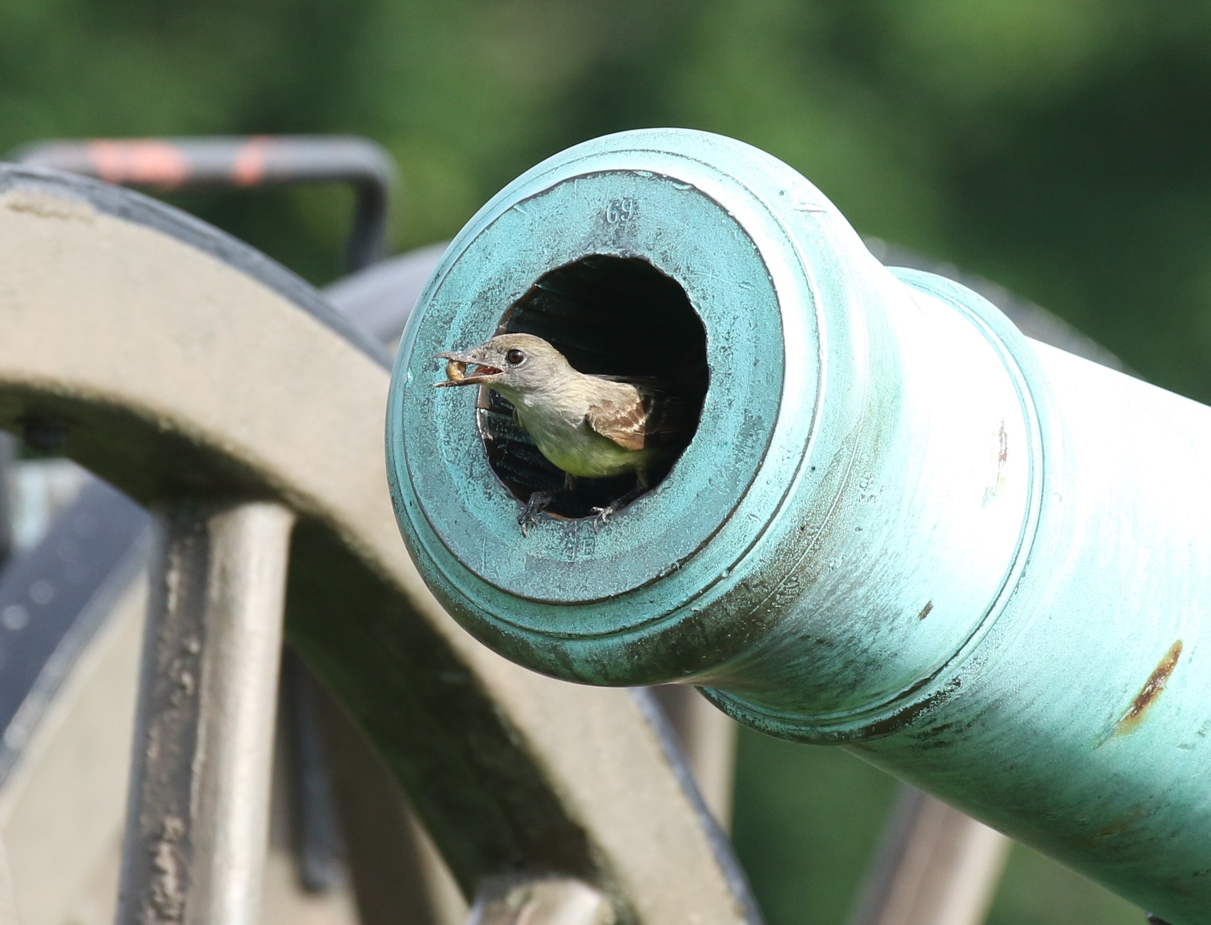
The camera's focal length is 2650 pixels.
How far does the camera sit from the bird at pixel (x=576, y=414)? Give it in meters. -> 1.147 meters
